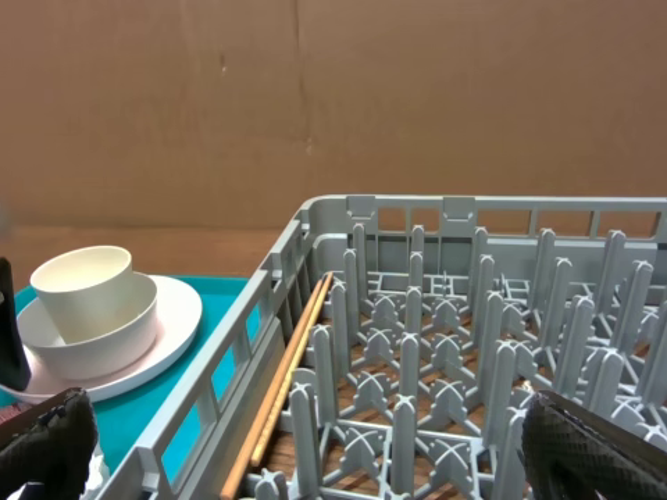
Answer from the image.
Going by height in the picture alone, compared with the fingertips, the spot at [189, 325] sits higher.
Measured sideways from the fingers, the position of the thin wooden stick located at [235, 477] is 1.7 in to the left.
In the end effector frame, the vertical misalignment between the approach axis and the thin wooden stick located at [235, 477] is 6.1 in down.
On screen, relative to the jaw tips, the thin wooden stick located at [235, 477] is lower.
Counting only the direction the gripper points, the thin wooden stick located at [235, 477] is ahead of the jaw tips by 4.3 in.
